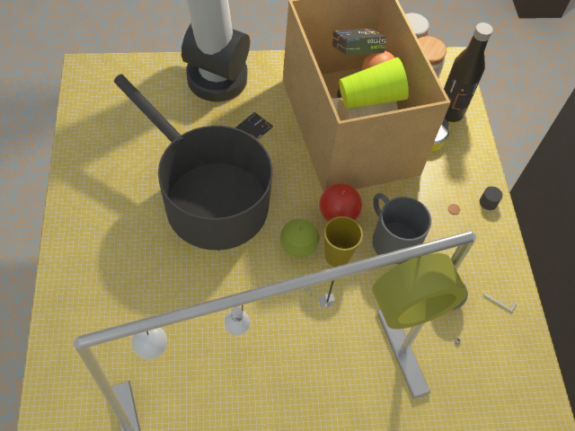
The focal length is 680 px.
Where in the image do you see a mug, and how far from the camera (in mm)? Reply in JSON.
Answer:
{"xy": [400, 223], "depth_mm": 1288}

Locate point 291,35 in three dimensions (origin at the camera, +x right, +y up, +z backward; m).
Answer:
(0.008, 0.344, -1.305)

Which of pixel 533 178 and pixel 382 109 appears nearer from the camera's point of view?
pixel 382 109

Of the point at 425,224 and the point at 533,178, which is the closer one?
the point at 425,224

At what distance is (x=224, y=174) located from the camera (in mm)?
1321

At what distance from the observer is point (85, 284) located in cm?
119.0

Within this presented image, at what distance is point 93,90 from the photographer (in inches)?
55.73

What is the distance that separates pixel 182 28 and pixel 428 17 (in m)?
0.909

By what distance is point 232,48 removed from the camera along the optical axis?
51.82 inches

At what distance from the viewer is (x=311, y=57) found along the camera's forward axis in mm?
1202

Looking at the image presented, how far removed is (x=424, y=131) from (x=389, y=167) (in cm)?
10.6

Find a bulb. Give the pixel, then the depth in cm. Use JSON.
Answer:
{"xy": [237, 321], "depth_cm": 79.7}

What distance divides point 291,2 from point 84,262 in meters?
0.609

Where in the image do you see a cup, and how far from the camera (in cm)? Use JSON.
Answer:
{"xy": [375, 85], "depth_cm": 119.7}

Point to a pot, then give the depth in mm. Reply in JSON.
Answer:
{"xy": [210, 180], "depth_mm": 1313}

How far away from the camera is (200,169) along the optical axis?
4.345ft

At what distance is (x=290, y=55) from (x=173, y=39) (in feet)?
3.947

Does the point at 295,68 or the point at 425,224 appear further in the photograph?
the point at 295,68

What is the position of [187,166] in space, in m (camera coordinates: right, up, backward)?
(-0.192, 0.094, -1.306)

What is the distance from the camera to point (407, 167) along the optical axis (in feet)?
4.300

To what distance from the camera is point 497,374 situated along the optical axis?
115.2cm
